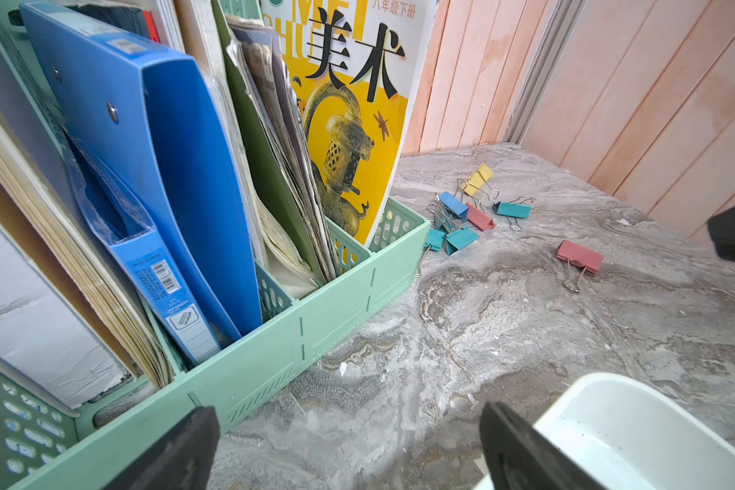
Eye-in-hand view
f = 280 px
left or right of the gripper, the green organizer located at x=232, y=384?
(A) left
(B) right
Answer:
(A) left
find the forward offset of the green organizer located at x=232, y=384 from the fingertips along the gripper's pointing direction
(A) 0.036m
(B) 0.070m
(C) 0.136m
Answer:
(B) 0.070m
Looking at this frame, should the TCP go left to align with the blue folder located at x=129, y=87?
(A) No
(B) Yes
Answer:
(B) Yes
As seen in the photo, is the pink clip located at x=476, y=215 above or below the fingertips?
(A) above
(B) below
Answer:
(A) above
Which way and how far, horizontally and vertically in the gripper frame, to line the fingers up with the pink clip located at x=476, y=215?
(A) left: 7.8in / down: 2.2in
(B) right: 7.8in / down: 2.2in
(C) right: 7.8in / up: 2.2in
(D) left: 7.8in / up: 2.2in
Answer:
(B) right: 7.8in / down: 2.2in
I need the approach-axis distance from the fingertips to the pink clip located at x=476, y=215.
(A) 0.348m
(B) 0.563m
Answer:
(A) 0.348m
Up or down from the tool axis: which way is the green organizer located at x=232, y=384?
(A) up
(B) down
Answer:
(B) down
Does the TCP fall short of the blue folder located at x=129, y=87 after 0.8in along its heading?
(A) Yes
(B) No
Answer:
(A) Yes
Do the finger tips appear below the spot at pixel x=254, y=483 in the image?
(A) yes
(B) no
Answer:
(B) no
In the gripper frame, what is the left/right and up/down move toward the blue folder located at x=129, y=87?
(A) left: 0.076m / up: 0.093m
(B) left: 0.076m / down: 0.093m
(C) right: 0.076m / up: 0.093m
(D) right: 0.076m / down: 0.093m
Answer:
(A) left: 0.076m / up: 0.093m
